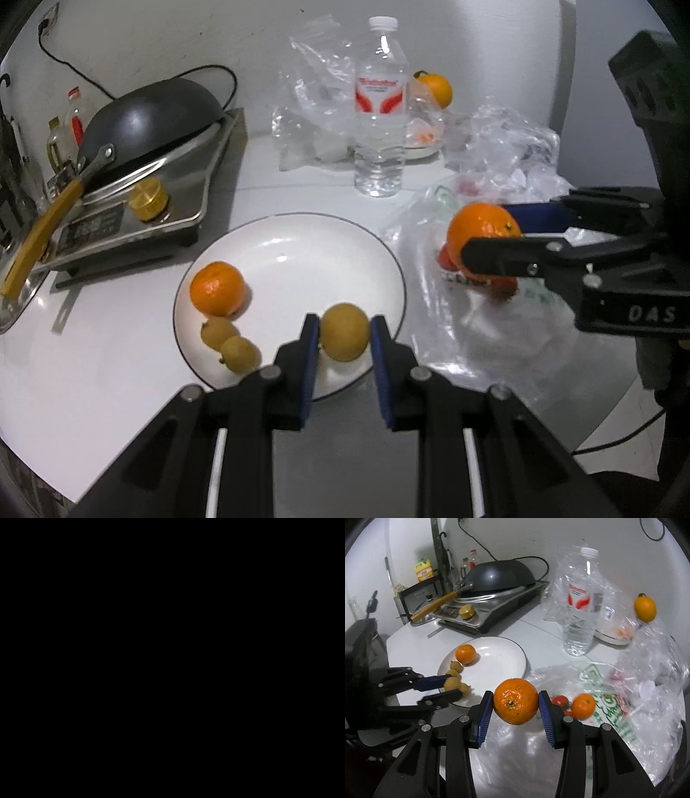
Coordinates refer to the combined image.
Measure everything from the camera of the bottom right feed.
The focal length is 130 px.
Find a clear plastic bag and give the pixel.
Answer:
[603,711]

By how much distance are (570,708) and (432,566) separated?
1.25 m

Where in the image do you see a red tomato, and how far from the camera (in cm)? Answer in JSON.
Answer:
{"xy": [559, 700], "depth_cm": 18.0}

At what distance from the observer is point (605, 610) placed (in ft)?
0.86

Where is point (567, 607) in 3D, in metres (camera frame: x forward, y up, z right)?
(0.236, 0.103, 0.103)

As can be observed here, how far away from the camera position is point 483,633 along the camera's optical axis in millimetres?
370

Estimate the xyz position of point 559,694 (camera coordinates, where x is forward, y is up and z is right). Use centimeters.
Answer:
(20.8, -5.9, 7.4)

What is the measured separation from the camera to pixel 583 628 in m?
0.23

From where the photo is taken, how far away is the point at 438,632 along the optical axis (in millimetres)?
430

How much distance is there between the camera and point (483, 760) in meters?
0.14

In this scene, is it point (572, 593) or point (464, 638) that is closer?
point (572, 593)

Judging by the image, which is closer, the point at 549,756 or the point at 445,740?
the point at 445,740

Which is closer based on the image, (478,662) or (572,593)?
(572,593)

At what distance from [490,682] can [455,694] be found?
9.5cm

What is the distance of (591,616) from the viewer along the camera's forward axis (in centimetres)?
20.6

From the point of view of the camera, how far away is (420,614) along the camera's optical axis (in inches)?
12.91

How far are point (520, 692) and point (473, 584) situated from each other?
16.84 inches

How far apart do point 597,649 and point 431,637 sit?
0.52m

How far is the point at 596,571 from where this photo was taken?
0.16 metres
